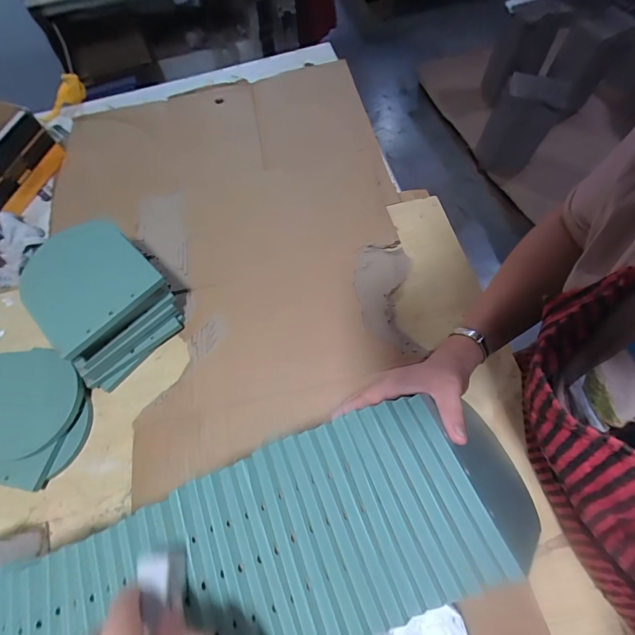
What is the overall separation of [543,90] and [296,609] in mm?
1647

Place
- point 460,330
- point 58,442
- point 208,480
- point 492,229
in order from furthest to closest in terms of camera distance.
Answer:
point 492,229 > point 58,442 > point 460,330 > point 208,480

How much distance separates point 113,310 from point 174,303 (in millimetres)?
84

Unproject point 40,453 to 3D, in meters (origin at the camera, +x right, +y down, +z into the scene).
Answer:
(-0.354, 0.175, 0.436)

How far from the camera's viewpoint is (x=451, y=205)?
5.163ft

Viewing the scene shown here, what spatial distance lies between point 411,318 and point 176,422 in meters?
0.36

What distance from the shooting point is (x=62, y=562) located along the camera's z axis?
27.5cm

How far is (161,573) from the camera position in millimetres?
237

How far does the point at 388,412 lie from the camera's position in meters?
0.31

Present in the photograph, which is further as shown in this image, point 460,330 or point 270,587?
point 460,330

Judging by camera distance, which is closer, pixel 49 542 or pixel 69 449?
pixel 49 542

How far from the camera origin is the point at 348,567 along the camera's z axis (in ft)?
0.84

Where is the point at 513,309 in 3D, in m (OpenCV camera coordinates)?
(0.214, -0.009, 0.373)

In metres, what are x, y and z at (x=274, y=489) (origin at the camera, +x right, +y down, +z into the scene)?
(-0.036, 0.144, 0.285)

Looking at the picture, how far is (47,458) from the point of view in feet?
1.43

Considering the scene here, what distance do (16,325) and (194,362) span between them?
306 mm

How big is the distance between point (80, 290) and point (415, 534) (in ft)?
1.50

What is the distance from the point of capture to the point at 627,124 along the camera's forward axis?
57.77 inches

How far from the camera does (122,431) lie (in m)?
0.47

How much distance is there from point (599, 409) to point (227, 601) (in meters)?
0.30

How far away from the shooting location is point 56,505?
43.1 cm

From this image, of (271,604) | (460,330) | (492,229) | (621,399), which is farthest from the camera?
(492,229)

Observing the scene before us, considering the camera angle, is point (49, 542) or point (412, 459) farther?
point (49, 542)
